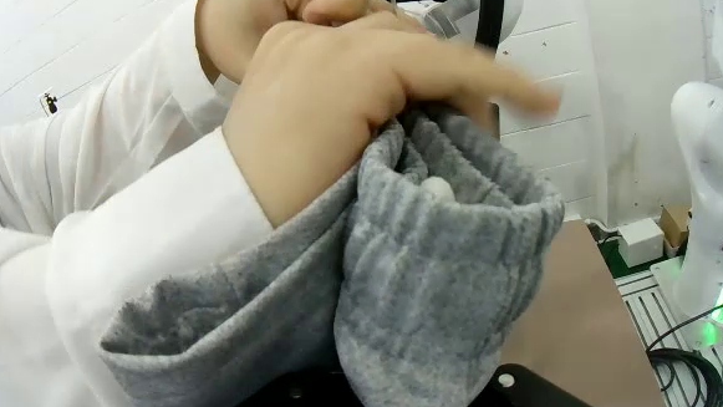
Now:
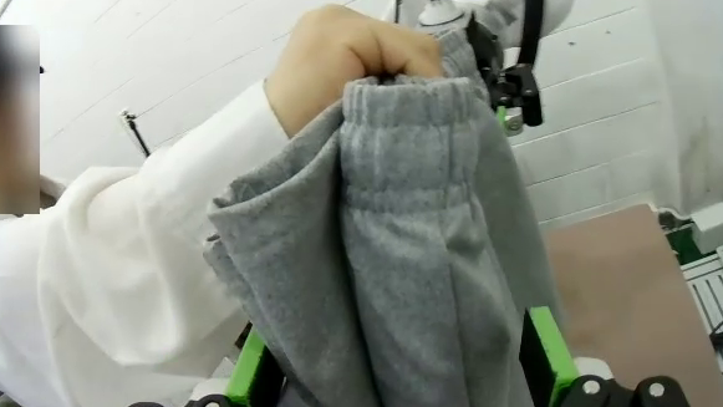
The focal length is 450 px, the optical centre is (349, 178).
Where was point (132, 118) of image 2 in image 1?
[53, 101]
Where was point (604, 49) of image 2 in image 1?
[539, 60]
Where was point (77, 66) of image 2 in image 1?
[3, 43]
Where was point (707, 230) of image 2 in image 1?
[634, 244]
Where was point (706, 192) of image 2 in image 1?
[633, 206]
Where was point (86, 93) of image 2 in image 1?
[9, 72]
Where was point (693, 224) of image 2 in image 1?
[620, 237]
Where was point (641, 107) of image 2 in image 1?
[572, 120]
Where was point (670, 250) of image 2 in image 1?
[606, 268]
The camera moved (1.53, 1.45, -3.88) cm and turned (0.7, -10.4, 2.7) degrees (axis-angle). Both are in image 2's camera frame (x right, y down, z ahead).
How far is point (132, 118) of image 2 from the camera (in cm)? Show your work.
In image 1: (53, 101)
Lens distortion: too large to triangulate
Estimated depth: about 174.4 cm
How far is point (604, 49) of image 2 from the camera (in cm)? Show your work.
In image 1: (539, 60)
Lens distortion: too large to triangulate
Estimated depth: about 147.5 cm
